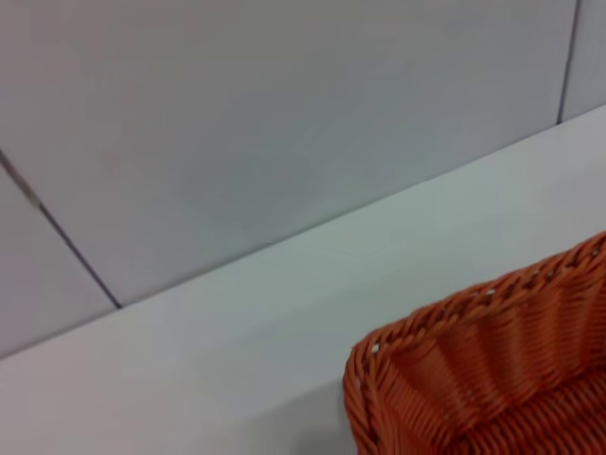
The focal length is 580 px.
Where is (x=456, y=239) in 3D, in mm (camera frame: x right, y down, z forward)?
(124, 7, 447)

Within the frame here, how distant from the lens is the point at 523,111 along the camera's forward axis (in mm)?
491

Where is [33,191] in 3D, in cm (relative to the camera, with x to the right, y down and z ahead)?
(-17.0, -2.5, 37.6)

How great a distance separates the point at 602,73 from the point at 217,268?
0.36m

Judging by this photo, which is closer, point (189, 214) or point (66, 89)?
point (66, 89)

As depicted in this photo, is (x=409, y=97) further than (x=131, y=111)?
Yes

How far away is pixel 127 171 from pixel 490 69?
11.03 inches

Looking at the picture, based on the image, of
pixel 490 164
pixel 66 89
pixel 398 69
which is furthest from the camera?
pixel 490 164

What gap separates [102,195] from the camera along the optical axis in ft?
1.30

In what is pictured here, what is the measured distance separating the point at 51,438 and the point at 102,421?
0.04 metres

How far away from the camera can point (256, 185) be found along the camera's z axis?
44.3cm

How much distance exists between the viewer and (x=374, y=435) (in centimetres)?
24.8

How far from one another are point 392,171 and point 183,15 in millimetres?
224

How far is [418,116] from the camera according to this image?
451 mm

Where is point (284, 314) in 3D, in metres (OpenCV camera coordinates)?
(-0.009, 0.064, 0.434)

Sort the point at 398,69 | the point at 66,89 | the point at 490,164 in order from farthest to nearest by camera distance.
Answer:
the point at 490,164
the point at 398,69
the point at 66,89

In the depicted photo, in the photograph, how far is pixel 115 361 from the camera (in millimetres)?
440

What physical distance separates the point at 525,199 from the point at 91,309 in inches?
14.13

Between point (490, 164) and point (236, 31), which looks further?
point (490, 164)

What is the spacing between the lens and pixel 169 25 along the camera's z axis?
33.1 centimetres

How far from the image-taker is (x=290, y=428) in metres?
0.37

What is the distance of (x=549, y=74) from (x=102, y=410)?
1.410 feet

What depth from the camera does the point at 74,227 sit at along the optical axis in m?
0.41
